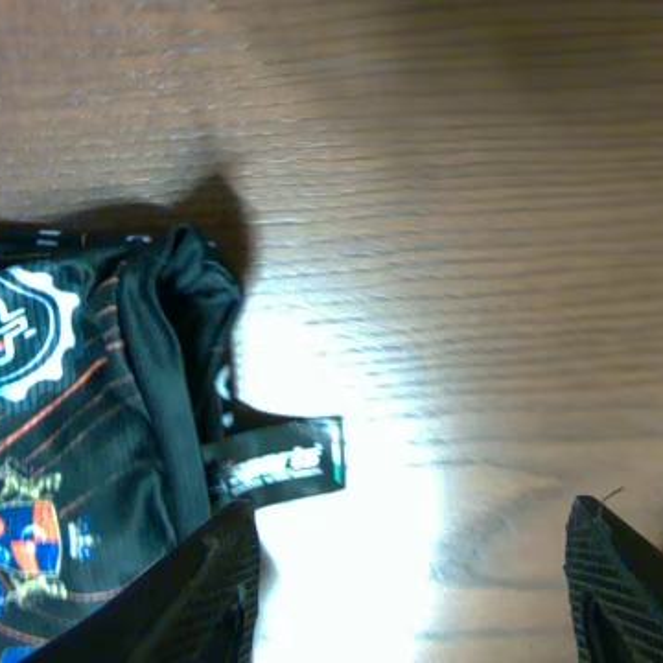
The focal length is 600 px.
how much do we shift the wrist sideways to center the fingers on the shirt at 10,406
Answer:
left: 123 mm
Along the line the hand is pointing, how far ahead of the fingertips does the shirt at 10,406 lie?
Answer:
~83 mm
